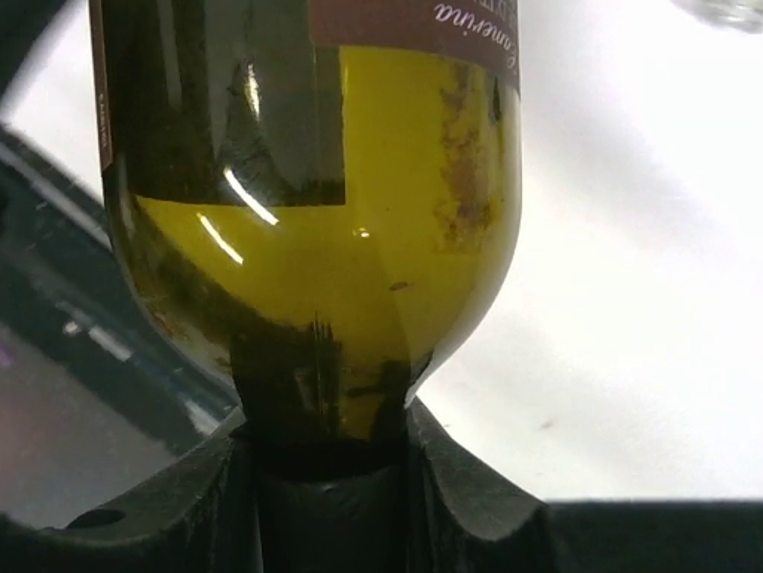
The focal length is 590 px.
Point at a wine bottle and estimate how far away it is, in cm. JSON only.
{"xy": [308, 119], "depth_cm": 8.3}
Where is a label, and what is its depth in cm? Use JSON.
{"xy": [440, 8], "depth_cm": 8.6}
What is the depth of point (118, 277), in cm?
42.4
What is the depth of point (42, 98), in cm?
37.5
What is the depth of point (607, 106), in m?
0.29
